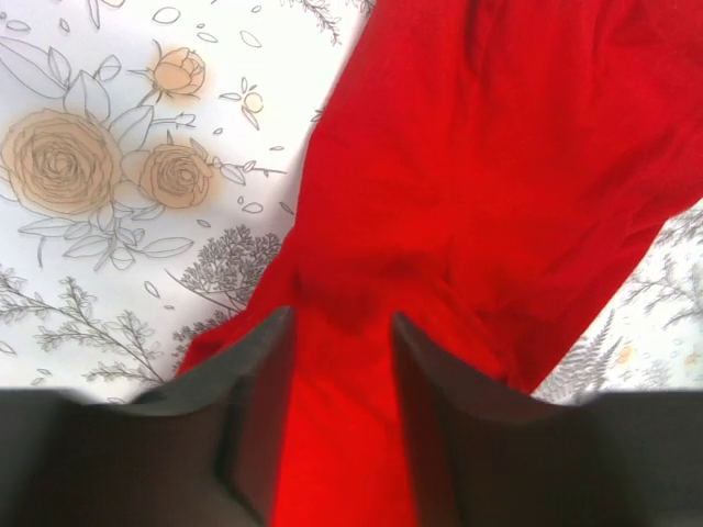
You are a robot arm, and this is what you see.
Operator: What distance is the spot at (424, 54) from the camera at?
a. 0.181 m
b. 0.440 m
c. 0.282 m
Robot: a
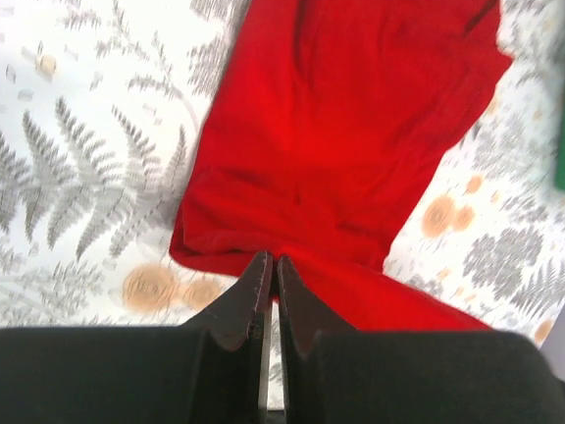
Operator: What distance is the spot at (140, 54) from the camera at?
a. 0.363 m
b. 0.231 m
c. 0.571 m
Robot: b
